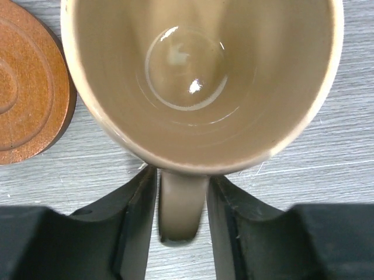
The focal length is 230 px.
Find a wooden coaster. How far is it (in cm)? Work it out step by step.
Pixel: (23, 99)
Opposite edges: (38, 20), (38, 153)
Size in pixels = 153 - 20 = 133 px
Physical size ≈ 8.6 cm
Depth = focal length · physical size / size in pixels = 230 · 8.6 / 133 = 14.9 cm
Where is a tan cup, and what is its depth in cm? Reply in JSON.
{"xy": [202, 76], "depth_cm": 14.3}
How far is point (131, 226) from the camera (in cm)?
7.8
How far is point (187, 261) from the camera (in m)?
0.193
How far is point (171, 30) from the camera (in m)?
0.136
